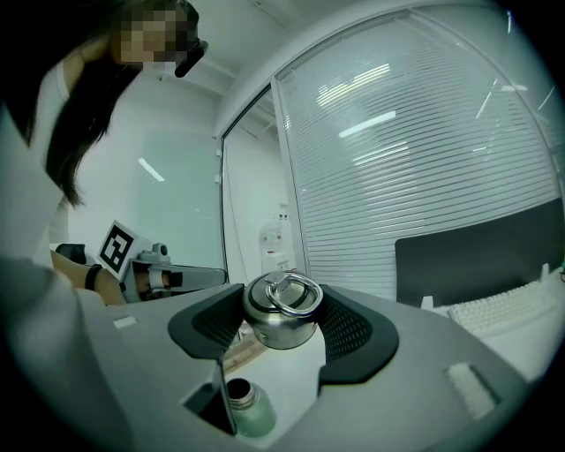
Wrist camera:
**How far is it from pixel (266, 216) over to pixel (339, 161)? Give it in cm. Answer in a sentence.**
The distance of pixel (266, 216) from pixel (339, 161) is about 167.4 cm.

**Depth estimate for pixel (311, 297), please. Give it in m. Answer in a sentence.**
Pixel (311, 297) appears at a camera distance of 0.090 m.

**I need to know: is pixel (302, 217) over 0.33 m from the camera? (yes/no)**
yes

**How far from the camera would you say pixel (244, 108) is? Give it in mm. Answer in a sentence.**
Seen from the camera, pixel (244, 108) lies at a depth of 1082 mm.

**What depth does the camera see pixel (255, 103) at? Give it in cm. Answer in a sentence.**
Pixel (255, 103) has a depth from the camera of 102.6 cm.

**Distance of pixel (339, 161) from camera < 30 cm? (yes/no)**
no

